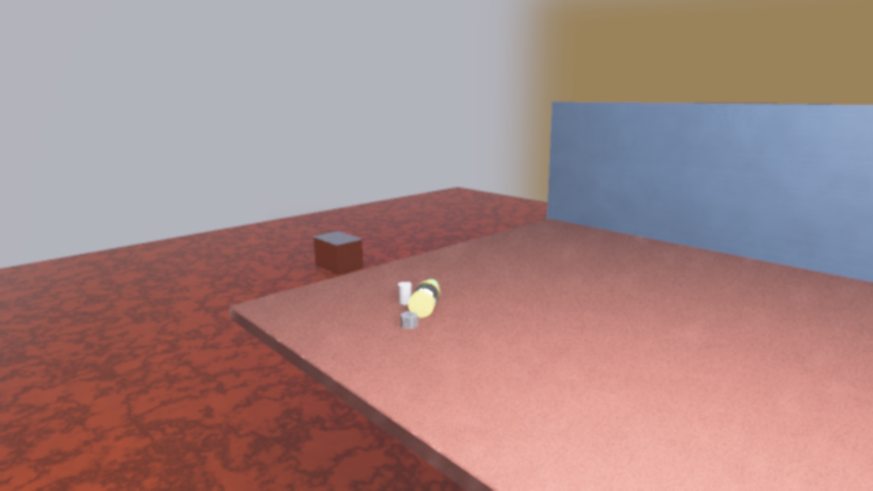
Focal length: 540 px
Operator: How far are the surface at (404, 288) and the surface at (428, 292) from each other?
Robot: 7cm
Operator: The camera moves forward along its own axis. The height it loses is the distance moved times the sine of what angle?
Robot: 16°
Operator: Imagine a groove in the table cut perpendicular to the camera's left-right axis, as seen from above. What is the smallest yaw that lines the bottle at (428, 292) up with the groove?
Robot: 11°
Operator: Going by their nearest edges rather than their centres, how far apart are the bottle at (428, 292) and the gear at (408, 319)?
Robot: 2cm
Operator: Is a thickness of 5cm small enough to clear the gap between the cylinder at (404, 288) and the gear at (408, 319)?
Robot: yes
